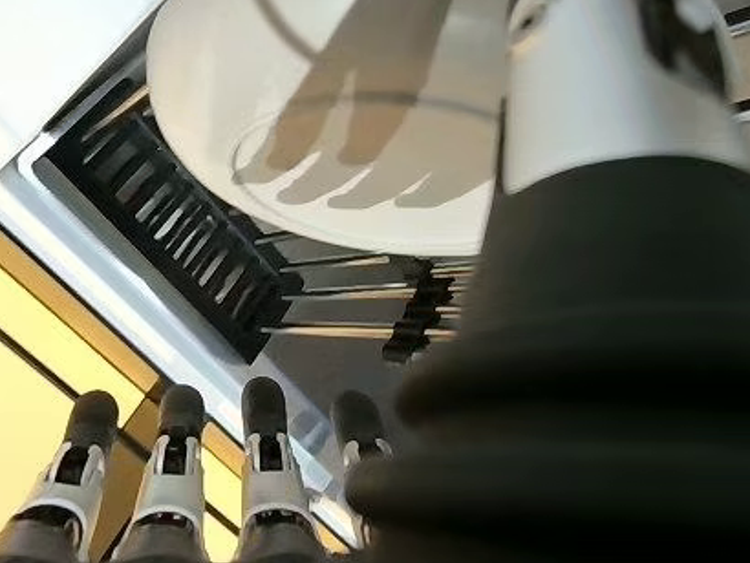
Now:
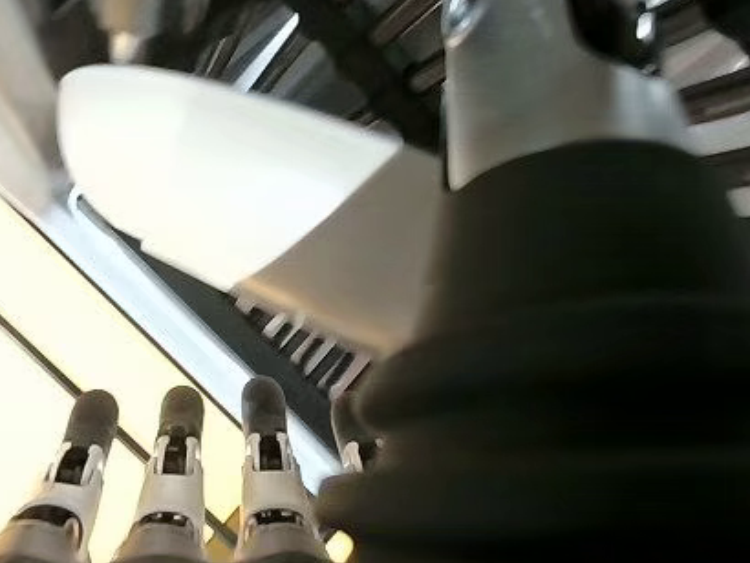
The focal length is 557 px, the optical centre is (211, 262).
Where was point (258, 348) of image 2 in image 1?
[172, 265]
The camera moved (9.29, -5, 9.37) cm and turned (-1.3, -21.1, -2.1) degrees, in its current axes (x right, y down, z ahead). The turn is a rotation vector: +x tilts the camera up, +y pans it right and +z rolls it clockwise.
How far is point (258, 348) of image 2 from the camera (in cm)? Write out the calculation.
In image 1: (172, 265)
Lens distortion: small
With the camera's turn undone = (172, 265) rotated by (1.3, 21.1, 2.1) degrees = (382, 254)
Shift in x = 382 - 258 = 124 px
Pixels from centre = 382 - 211 = 171 px
Depth = (focal length * move right - pixels from centre * move ahead) / shift = (557 * 9.29 - 171 * 9.37) / 124 = (5174.53 - 1602.27) / 124 = 3572.26 / 124 = 28.8 cm
